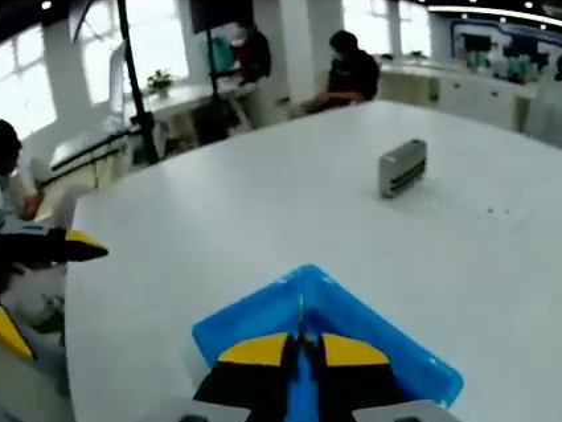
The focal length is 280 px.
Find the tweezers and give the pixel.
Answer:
(300,324)

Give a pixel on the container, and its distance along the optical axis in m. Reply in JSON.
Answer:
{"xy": [405, 355], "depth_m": 0.170}

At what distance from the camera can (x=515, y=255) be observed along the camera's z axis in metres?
0.270

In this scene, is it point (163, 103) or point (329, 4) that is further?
point (329, 4)

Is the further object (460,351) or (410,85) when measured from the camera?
(410,85)

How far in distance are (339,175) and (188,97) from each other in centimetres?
202.2

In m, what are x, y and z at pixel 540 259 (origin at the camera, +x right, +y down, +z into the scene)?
(0.339, 0.071, 0.249)

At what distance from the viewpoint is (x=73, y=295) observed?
30.9 cm

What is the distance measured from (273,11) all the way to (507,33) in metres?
4.086

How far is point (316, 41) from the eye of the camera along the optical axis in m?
3.254

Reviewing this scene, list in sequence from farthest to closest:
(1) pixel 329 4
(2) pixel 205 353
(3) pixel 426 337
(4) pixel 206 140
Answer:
(1) pixel 329 4 > (4) pixel 206 140 > (3) pixel 426 337 > (2) pixel 205 353

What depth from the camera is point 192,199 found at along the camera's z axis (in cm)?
50.5

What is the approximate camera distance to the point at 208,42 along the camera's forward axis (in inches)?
62.10

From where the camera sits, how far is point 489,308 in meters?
0.222

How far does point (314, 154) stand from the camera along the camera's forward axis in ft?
2.037

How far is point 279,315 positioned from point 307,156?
1.401 ft

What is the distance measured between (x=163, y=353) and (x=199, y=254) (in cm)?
15.4

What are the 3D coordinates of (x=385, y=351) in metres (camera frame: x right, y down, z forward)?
(0.079, 0.110, 0.189)

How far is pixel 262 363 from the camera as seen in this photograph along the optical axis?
0.079 meters
